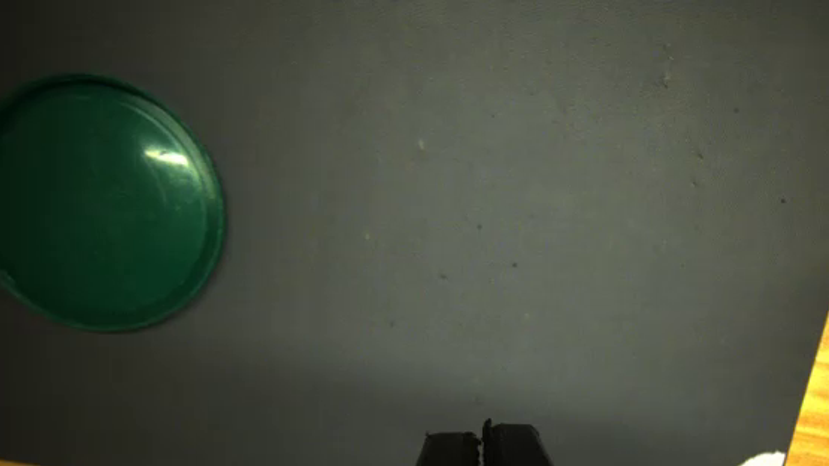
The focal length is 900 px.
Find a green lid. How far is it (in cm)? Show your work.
Position in the image: (100, 203)
Opposite edges: (109, 79), (109, 330)
Span in pixels = 330 - 79 = 251 px
True span ≈ 8.5 cm
Distance = focal length × true span / span in pixels = 900 × 8.5 / 251 = 30.5 cm
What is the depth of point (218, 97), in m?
0.314
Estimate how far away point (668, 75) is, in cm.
32.3
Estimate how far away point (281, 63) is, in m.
0.314
